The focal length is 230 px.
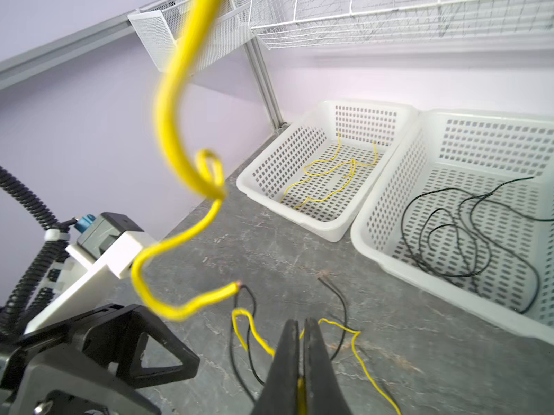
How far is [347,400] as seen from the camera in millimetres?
302

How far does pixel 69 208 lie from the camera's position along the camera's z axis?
1.782ft

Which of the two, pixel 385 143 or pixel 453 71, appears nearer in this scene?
pixel 453 71

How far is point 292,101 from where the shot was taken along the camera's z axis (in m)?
0.76

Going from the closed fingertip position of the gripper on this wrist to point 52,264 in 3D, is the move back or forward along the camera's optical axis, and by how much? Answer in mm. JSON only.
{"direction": "forward", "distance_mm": 104}

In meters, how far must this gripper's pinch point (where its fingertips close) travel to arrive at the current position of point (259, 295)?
0.36

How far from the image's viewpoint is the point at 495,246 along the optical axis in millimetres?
337

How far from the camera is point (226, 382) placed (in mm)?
370

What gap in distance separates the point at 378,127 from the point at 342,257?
0.32 meters

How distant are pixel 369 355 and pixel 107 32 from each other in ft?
2.30

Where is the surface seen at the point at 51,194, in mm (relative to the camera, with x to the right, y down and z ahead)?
(-450, -26, 517)

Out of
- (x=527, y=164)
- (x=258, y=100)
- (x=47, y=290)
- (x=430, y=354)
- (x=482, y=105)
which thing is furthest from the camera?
(x=258, y=100)

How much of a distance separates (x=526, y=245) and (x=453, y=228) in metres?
0.10

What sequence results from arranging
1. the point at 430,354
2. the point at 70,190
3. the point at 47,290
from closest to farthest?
the point at 47,290, the point at 430,354, the point at 70,190

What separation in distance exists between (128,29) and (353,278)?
628 mm

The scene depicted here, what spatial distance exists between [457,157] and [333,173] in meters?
0.26

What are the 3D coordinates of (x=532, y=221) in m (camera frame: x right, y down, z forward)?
(0.413, 0.021, 0.339)

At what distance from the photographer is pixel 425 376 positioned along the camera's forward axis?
28.6cm

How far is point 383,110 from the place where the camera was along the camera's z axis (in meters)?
0.51

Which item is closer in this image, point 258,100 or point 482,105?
point 482,105

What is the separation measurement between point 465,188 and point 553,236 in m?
0.14

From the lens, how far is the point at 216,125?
71.1 cm

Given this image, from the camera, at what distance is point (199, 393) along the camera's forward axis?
37.5 cm

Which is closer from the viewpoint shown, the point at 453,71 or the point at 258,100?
the point at 453,71

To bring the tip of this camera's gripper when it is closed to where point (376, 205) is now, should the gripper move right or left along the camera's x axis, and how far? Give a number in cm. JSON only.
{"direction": "right", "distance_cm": 15.0}

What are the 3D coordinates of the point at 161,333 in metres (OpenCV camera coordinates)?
(-0.107, 0.111, 0.236)

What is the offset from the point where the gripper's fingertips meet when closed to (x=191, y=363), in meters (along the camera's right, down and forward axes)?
(-0.086, 0.089, 0.136)
